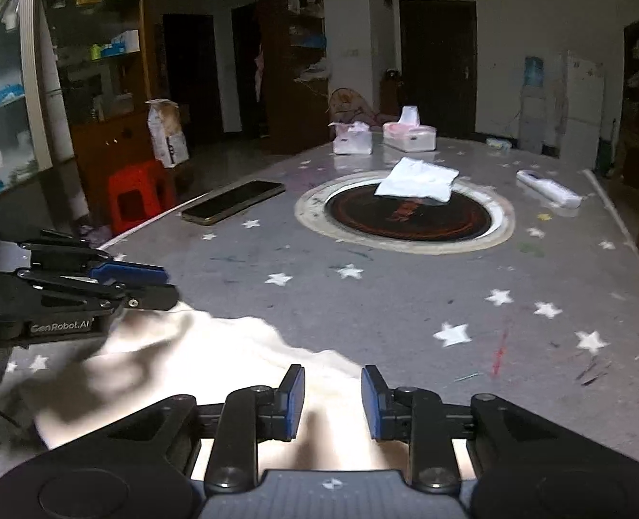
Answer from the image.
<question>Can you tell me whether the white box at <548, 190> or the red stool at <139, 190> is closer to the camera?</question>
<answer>the white box</answer>
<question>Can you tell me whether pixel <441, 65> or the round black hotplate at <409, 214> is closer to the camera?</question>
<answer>the round black hotplate at <409, 214></answer>
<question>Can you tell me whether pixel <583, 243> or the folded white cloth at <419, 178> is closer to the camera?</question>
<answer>pixel <583, 243></answer>
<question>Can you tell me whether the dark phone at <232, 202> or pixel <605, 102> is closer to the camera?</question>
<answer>the dark phone at <232, 202></answer>
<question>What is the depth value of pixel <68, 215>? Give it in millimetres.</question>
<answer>1538mm</answer>
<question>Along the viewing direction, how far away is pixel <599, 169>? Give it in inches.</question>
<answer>127.2in</answer>
